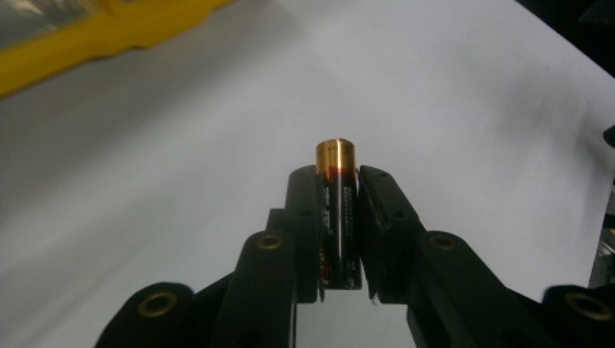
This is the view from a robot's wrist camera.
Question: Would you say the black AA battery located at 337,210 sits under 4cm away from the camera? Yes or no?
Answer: no

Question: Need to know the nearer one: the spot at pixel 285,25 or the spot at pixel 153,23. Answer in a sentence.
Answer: The closer one is the spot at pixel 153,23.

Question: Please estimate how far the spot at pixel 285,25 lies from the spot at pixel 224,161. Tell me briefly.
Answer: About 13.6cm, straight-line.

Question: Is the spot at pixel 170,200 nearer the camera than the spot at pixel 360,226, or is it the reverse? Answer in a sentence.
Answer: The spot at pixel 360,226 sits closer.

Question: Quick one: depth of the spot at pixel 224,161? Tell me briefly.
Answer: Estimated at 19.4cm.

